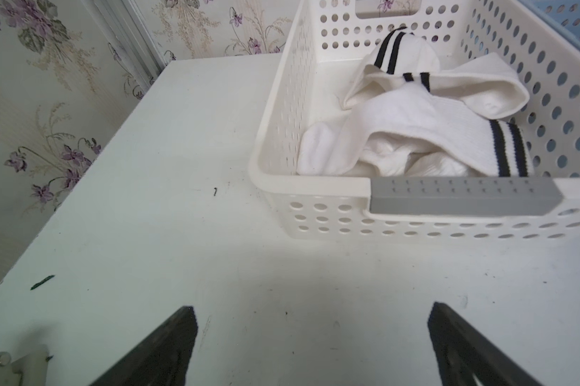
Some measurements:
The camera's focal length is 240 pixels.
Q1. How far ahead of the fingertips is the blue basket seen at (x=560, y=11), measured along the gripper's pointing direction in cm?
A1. around 29.6 centimeters

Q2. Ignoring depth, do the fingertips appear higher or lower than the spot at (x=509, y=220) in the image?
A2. lower

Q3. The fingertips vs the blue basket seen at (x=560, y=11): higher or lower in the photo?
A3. lower

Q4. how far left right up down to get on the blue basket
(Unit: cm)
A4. 31.0 centimeters right, 13.3 centimeters up

